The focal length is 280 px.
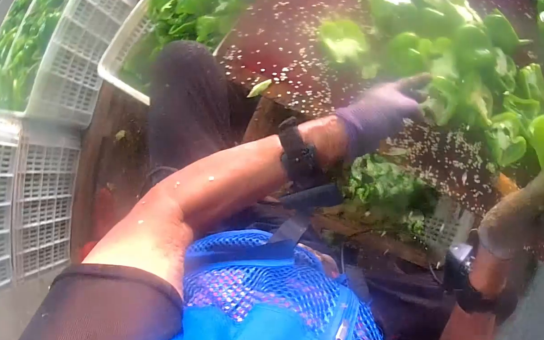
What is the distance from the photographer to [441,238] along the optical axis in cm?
56.5

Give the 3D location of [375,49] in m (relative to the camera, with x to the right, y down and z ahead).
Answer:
(0.176, -0.218, 0.432)

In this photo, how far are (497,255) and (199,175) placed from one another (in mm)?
320

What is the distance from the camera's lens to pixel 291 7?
46.4 cm

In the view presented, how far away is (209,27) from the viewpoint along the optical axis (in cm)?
61.2

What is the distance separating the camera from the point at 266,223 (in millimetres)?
409

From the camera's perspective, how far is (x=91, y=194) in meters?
0.755

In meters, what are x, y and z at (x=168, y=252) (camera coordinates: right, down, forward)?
(-0.093, 0.071, 0.226)

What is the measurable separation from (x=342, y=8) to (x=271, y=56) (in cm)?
17.0

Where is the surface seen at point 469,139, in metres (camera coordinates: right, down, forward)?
(0.349, -0.064, 0.403)

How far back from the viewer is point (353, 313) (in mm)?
226

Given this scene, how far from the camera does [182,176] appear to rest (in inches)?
11.14

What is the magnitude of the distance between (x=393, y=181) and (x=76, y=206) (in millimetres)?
970

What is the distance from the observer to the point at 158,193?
0.889ft

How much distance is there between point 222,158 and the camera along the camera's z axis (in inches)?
11.26
